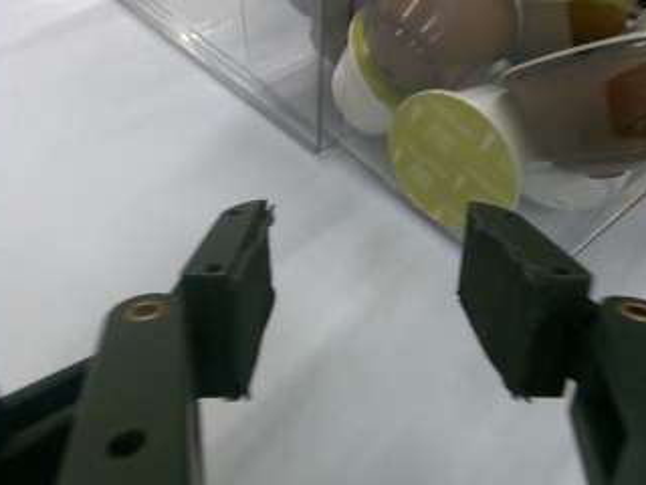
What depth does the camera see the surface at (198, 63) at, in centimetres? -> That's 23 cm.
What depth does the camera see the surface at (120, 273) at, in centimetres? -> That's 16 cm.
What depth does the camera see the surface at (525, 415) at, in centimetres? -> That's 13 cm.
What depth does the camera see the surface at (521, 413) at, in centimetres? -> That's 13 cm.
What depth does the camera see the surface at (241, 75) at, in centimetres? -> That's 23 cm.
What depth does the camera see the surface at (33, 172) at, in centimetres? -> That's 19 cm.
